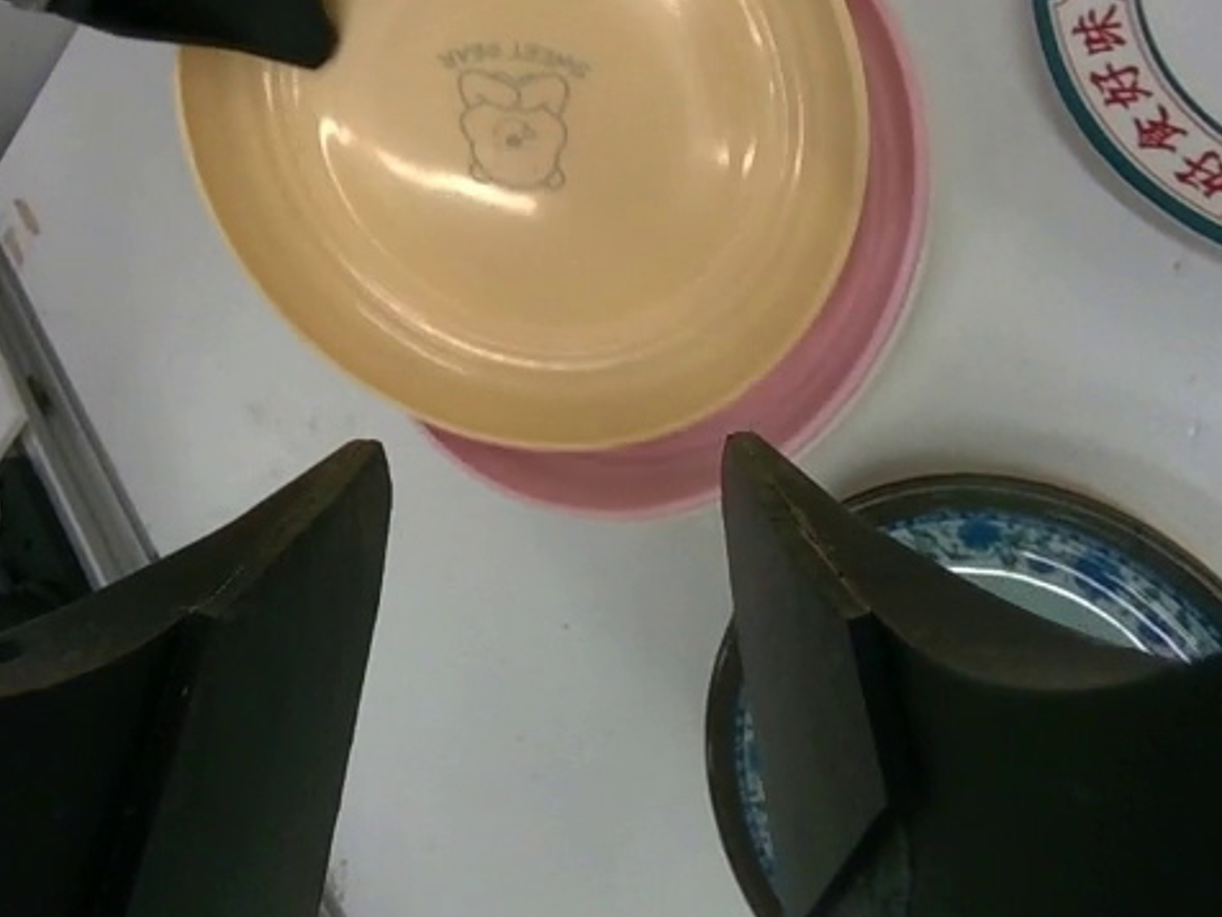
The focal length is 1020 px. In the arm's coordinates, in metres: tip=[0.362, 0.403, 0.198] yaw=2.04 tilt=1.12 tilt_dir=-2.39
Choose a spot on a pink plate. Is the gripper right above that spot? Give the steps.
Pink plate: pixel (668, 473)
Where the gripper would land: (868, 474)
Error right in the image ≈ -0.053 m
Error up in the image ≈ 0.001 m
Image right, in the arm's axes = (cos(yaw), sin(yaw)) = (cos(2.04), sin(2.04)) = (-0.452, 0.892)
Image up, in the arm's axes = (-sin(yaw), cos(yaw)) = (-0.892, -0.452)
Move = error right × image right + error up × image up = -0.053 × (-0.452, 0.892) + 0.001 × (-0.892, -0.452) = (0.023, -0.048) m
Goal = tip + move = (0.362, 0.403) + (0.023, -0.048) = (0.385, 0.355) m
Distance to move = √(0.023² + (-0.048)²) = 0.053 m
Lined up (within 0.02 m)? 0.053 ≥ 0.02, so no
